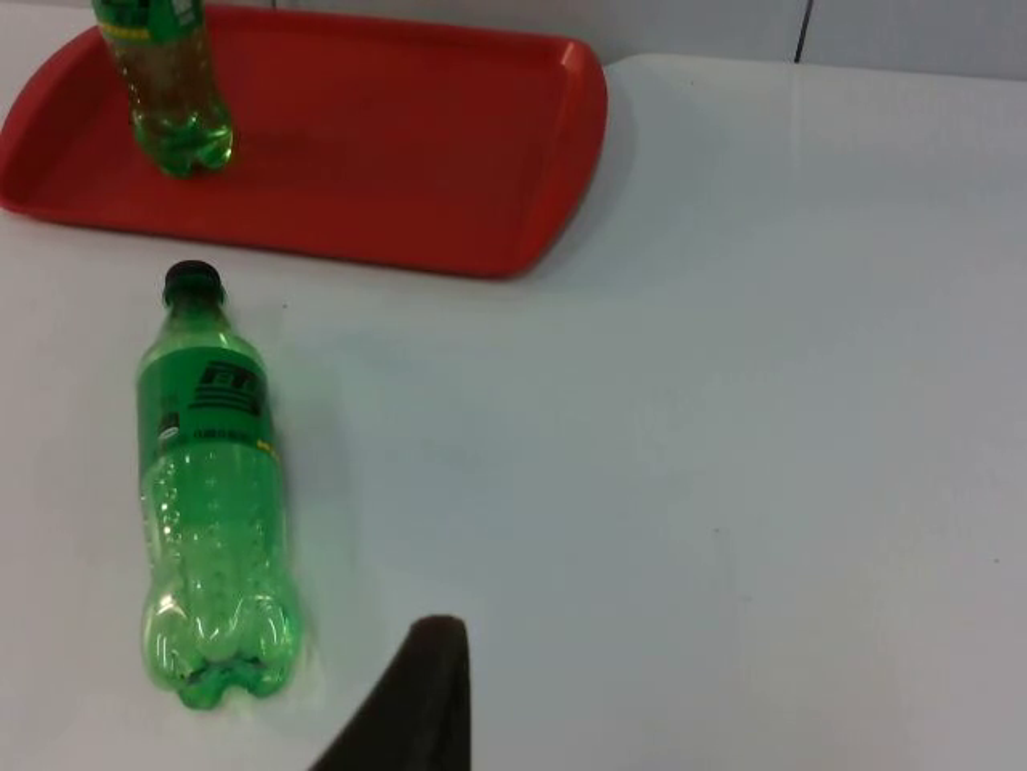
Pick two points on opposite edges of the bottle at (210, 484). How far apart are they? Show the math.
Physical span ≈ 5.9 cm
Edge pixels: (141, 486), (282, 482)
Span in the image = sqrt((282 - 141)^2 + (486 - 482)^2) = 141 px
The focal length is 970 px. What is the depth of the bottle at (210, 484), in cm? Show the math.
Distance = focal length * physical span / span in the image = 970 * 5.9 / 141 = 40.6 cm
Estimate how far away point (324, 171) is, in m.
0.637
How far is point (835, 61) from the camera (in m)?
0.711
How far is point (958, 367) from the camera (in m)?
0.530
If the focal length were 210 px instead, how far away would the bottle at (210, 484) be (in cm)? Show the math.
Distance = focal length * physical span / span in the image = 210 * 5.9 / 141 = 8.8 cm
